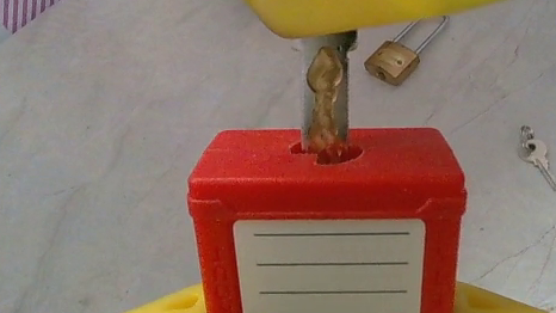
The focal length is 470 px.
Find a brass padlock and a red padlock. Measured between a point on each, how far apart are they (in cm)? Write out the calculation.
Brass padlock: at (395, 61), depth ~ 32.3 cm
Red padlock: at (328, 261), depth ~ 6.5 cm
Offset across the image ~ 8.1 cm
Depth offset = 32.3 - 6.5 = 25.8 cm
Distance = sqrt(offset across the image**2 + depth offset**2) = sqrt(8.1**2 + 25.8**2) = 27.0 cm
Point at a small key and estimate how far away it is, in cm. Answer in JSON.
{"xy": [532, 151], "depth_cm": 27.1}
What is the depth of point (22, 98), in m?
0.43
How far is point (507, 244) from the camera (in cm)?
24.5
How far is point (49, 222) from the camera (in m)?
0.34
